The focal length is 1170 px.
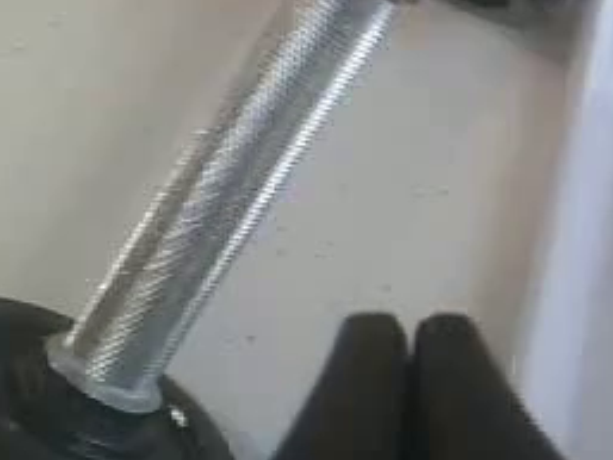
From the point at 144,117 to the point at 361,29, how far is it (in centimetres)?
12.3

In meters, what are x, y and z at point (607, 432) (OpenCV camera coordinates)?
(0.082, 0.055, 0.322)

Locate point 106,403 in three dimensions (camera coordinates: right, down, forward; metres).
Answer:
(-0.045, 0.039, 0.272)

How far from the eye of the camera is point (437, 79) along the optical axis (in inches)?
13.16

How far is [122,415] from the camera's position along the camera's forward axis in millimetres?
274

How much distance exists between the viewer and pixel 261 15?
0.348 m

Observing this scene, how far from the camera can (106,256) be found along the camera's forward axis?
0.360 meters

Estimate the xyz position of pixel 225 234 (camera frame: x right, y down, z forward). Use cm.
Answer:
(-1.8, 0.1, 26.3)

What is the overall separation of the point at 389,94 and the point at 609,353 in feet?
0.314

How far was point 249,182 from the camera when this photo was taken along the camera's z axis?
0.259 m

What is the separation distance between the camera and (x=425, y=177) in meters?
0.334

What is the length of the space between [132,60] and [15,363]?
0.119 metres

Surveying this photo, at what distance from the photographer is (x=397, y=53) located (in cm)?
33.8

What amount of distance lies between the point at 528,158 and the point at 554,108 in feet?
0.052

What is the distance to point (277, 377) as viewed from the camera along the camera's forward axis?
13.60 inches

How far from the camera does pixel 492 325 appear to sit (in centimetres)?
32.7

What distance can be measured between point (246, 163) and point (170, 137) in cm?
10.2
